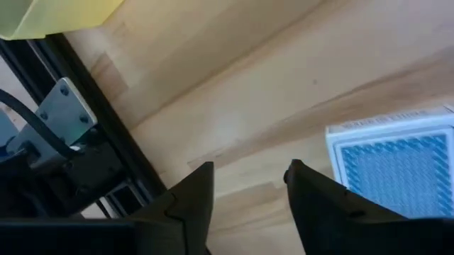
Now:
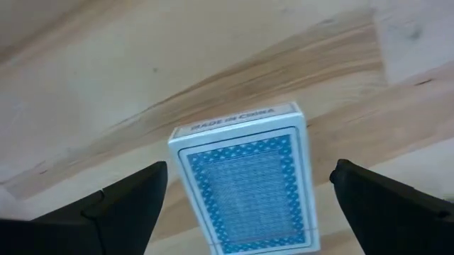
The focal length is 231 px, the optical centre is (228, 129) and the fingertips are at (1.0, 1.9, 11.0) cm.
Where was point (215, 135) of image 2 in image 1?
[368, 132]
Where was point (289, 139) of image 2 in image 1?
[444, 138]
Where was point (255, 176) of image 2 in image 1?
[404, 169]
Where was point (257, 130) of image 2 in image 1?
[410, 129]
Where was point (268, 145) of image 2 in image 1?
[421, 142]
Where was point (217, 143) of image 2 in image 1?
[370, 139]
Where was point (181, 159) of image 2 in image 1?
[335, 150]
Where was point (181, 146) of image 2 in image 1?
[337, 140]
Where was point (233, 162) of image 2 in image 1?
[383, 155]
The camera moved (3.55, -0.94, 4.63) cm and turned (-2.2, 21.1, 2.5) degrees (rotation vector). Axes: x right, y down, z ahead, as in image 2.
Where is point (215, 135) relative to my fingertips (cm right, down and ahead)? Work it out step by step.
Match in image 1: (368, 132)
Lens distortion: small
Without the rotation = (368, 132) rotated by (2.2, -21.1, -2.5) degrees = (269, 120)
Parallax in x = 269 − 215 = 54 px
Pixels from centre = 269 − 228 = 41 px
Depth = (focal length × move right − pixels from centre × move ahead) / parallax = (231 × 3.55 − 41 × 4.63) / 54 = (820.05 − 189.83) / 54 = 630.22 / 54 = 11.7 cm
Right of the camera = (x − centre x) × depth / focal length = (215 − 228) × 11.7 / 231 = -0.7 cm
Down from the camera = (y − centre y) × depth / focal length = (135 − 129) × 11.7 / 231 = 0.3 cm
Offset = (right, down, depth) − fingertips = (-0.7, 0.3, 11.7) − (1.0, 1.9, 11.0) = (-1.7, -1.6, 0.7) cm
Between the fingers? maybe
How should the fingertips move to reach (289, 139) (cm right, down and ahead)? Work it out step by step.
Match in image 1: (444, 138)
Lens distortion: small, but the point shifts too little to triangulate reliably
Estimated depth ≈ 10.8 cm
Right of the camera = (x − centre x) × depth / focal length = (289 − 228) × 10.8 / 231 = 2.9 cm
Down from the camera = (y − centre y) × depth / focal length = (139 − 129) × 10.8 / 231 = 0.5 cm
Offset = (right, down, depth) − fingertips = (2.9, 0.5, 10.8) − (1.0, 1.9, 11.0) = (1.9, -1.4, -0.2) cm
Between the fingers? maybe
